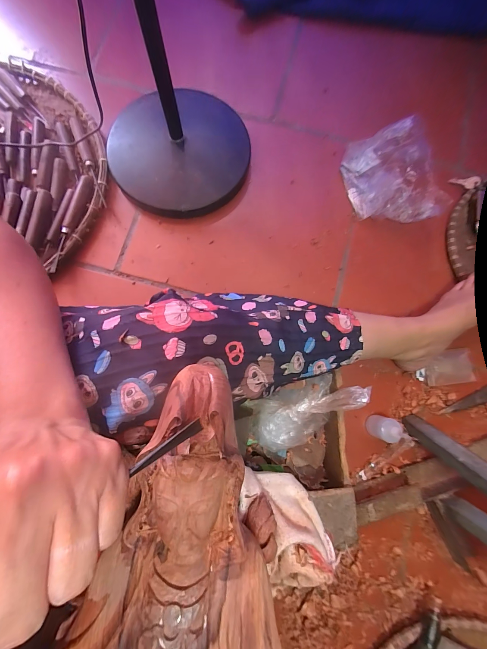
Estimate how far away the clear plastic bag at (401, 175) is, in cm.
50.6
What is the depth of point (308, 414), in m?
0.345
